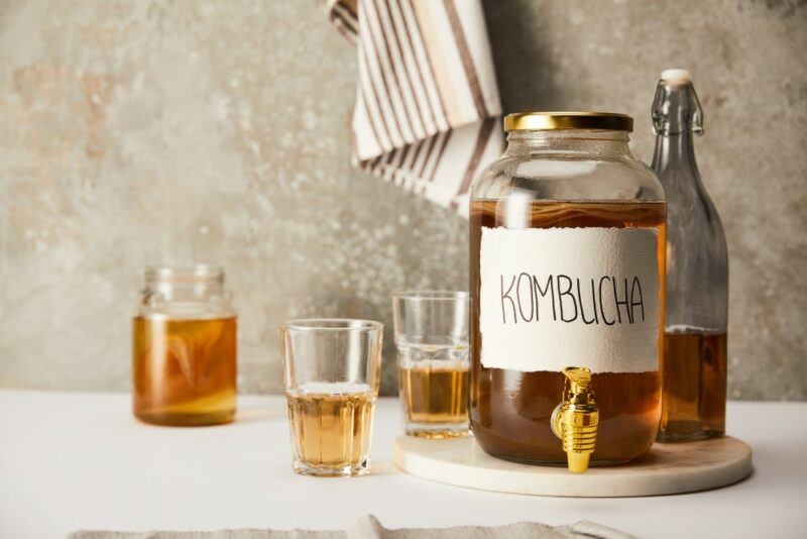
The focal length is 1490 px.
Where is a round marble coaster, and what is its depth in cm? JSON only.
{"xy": [588, 484], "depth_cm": 116.5}
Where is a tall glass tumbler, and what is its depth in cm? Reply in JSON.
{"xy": [331, 394], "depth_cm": 123.5}
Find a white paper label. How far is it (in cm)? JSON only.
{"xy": [570, 298], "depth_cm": 118.4}
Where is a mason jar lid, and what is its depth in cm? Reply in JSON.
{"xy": [568, 121], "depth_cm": 118.6}
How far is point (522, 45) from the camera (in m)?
1.634
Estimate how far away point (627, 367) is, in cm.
119.0
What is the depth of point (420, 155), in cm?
156.8
